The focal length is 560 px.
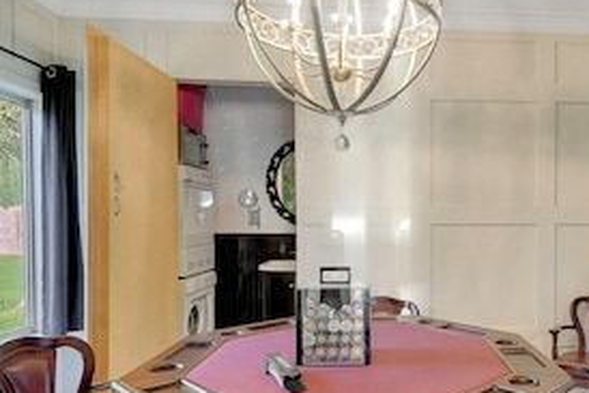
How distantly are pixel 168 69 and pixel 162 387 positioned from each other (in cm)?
265

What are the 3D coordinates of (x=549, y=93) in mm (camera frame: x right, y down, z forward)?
(1770, -715, 3607)

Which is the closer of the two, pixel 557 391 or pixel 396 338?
pixel 557 391

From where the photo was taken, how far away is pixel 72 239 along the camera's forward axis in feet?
12.2

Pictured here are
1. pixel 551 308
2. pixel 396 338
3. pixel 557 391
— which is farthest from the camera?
pixel 551 308

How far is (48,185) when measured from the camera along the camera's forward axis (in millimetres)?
3715

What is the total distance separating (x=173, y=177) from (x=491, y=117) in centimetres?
215

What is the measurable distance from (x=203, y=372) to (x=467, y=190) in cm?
240

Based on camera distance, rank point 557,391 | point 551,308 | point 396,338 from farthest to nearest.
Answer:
point 551,308 → point 396,338 → point 557,391

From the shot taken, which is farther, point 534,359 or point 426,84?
point 426,84

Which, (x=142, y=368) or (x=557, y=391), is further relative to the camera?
(x=142, y=368)

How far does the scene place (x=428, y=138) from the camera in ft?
12.2

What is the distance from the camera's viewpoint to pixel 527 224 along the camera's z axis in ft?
11.8

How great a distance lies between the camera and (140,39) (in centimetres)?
401

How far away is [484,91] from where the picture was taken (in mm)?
3671

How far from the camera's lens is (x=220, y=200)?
5.13 meters

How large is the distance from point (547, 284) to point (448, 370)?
2.22 meters

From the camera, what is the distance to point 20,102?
3870 millimetres

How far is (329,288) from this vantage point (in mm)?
1900

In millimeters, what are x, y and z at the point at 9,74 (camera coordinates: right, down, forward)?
(-1495, -658, 3531)

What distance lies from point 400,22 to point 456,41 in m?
2.06

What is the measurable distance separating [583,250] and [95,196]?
3029mm

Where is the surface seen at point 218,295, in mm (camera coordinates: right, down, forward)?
(-603, 883, 5108)
